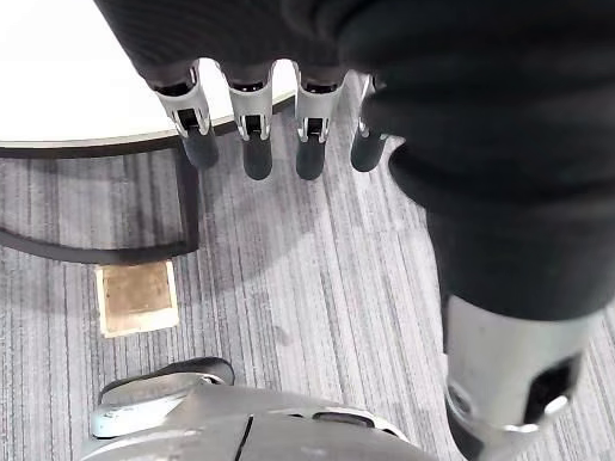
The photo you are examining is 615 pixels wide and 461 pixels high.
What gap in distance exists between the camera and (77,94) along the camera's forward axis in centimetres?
26.4

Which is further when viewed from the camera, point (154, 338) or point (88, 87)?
point (154, 338)

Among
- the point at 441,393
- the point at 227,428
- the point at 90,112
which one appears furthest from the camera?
the point at 441,393

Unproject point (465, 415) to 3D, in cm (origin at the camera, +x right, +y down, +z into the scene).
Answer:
(3.9, 4.5, 8.7)

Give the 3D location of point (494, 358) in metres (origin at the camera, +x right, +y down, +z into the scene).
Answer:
(0.039, 0.027, 0.075)

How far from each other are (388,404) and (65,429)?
48.9 centimetres

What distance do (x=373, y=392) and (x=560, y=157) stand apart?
23.83 inches

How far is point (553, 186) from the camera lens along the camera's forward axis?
5.3cm

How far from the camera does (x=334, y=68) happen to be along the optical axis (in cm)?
11.9

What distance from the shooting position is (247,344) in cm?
55.5

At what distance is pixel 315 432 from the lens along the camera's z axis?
0.164 meters

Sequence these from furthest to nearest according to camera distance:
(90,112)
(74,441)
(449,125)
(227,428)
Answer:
1. (74,441)
2. (90,112)
3. (227,428)
4. (449,125)

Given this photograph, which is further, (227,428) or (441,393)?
(441,393)

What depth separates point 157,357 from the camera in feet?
1.715

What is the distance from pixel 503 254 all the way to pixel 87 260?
60.4cm

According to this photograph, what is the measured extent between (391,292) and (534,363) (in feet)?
1.915

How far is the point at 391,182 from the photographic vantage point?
0.706 metres

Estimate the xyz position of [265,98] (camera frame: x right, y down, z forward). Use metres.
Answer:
(-0.017, -0.054, 0.152)

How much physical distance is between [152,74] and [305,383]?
0.539 m

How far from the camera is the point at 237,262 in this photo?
0.588 metres

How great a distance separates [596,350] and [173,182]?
816 mm

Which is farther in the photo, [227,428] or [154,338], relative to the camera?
[154,338]

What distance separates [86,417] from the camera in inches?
18.99
